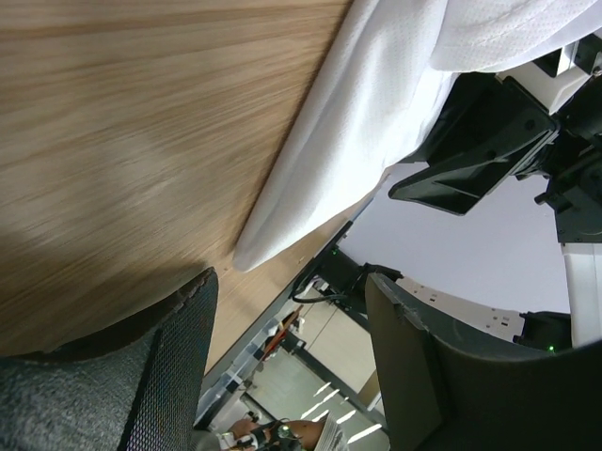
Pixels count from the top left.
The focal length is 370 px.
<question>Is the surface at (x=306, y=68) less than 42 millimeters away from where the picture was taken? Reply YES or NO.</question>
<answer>NO.</answer>
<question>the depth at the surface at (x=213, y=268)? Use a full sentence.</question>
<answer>From where the picture was taken, the surface at (x=213, y=268) is about 152 millimeters away.</answer>
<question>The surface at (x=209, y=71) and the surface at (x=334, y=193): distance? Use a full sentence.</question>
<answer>Going straight from the surface at (x=209, y=71) to the surface at (x=334, y=193) covers 86 millimeters.</answer>
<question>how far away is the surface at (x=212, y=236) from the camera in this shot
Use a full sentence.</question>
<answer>In camera coordinates, the surface at (x=212, y=236) has a depth of 128 millimeters.</answer>
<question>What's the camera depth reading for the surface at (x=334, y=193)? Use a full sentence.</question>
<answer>From the look of it, the surface at (x=334, y=193) is 146 millimeters from the camera.</answer>
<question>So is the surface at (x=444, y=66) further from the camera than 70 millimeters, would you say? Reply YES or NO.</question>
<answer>YES.</answer>
